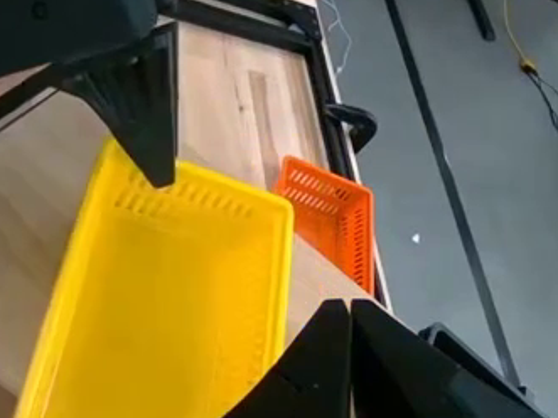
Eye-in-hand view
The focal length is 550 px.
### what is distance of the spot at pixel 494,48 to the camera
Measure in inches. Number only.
129.4

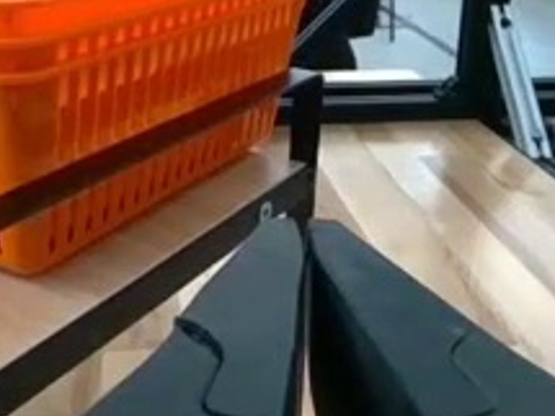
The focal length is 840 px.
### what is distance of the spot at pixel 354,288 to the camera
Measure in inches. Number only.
3.3

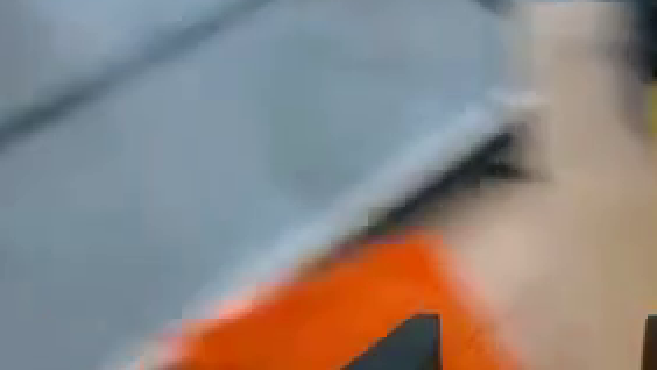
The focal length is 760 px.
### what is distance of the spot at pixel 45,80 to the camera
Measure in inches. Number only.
81.1

